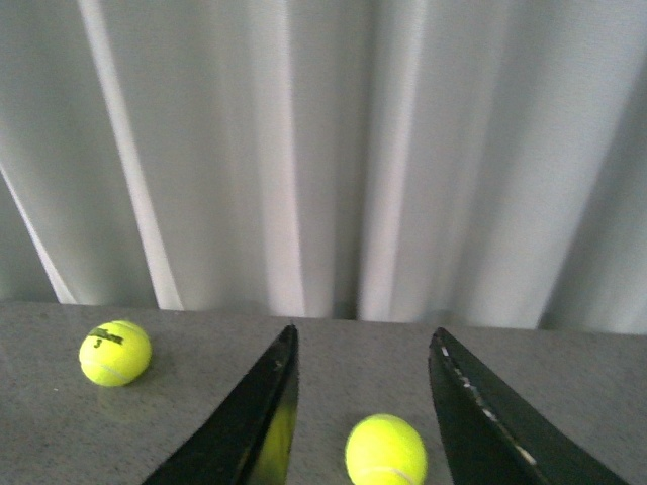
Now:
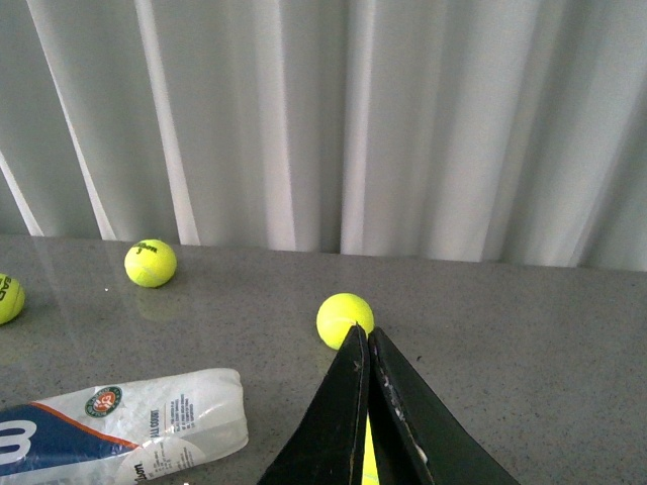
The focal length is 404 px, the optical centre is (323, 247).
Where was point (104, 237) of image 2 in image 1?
[61, 300]
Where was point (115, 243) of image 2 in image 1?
[75, 308]
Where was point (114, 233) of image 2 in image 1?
[73, 297]
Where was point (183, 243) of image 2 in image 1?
[162, 307]
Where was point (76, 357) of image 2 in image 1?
out of view
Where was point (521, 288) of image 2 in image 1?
[596, 372]
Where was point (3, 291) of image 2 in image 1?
out of view
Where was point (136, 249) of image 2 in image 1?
[95, 339]
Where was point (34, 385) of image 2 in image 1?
out of view
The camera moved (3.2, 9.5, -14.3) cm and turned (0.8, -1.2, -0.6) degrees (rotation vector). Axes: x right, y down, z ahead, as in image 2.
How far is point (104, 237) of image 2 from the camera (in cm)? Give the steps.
Same point in image 1: (61, 300)
Lens distortion: small
With the camera's turn undone = (61, 300) rotated by (-0.8, 1.2, 0.6) degrees = (72, 302)
Disparity in y = 302 - 237 = 65 px
Pixels from centre = 302 - 247 = 55 px
Depth = (focal length * move down - pixels from centre * move ahead) / disparity = (404 * 9.5 - 55 * (-14.3)) / 65 = (3838 - (-786.5)) / 65 = 4624.5 / 65 = 71.1 cm
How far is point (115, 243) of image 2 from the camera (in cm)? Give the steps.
Same point in image 1: (75, 308)
Lens distortion: small
With the camera's turn undone = (75, 308) rotated by (-0.8, 1.2, 0.6) degrees = (85, 310)
Disparity in y = 310 - 243 = 67 px
Pixels from centre = 310 - 247 = 63 px
Depth = (focal length * move down - pixels from centre * move ahead) / disparity = (404 * 9.5 - 63 * (-14.3)) / 67 = (3838 - (-900.9)) / 67 = 4738.9 / 67 = 70.7 cm
